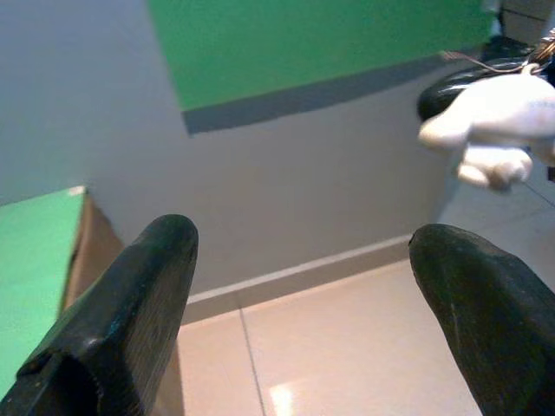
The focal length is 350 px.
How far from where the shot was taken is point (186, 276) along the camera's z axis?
0.295 ft

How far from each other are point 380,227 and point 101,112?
671 mm

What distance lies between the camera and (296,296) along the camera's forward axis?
3.295ft

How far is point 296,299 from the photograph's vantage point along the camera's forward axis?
100.0 centimetres

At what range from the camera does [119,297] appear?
0.202 ft

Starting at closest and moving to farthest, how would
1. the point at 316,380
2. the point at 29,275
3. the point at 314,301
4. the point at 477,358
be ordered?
the point at 477,358, the point at 29,275, the point at 316,380, the point at 314,301

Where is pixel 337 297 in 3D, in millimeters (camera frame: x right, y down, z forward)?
(163, 248, 987)

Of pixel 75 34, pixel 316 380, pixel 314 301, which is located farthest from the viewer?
pixel 314 301

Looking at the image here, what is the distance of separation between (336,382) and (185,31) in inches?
31.52

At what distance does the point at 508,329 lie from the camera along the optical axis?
0.208 ft

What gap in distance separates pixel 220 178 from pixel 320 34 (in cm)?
29.5

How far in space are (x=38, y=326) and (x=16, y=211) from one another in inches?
9.91

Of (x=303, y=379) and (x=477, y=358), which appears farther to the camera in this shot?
(x=303, y=379)

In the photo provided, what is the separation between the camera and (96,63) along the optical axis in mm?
466

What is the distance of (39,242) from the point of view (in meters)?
0.553

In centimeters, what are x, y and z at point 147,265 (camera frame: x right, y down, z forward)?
(-2.6, 1.1, 7.1)

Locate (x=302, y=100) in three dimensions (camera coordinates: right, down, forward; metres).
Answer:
(0.038, -0.180, 0.584)

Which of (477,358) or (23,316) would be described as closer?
(477,358)

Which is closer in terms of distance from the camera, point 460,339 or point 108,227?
point 460,339

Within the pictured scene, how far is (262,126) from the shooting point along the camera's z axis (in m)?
0.594

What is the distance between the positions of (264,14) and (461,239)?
18.75 inches

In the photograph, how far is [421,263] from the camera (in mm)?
95

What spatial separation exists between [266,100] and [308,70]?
8.0 centimetres
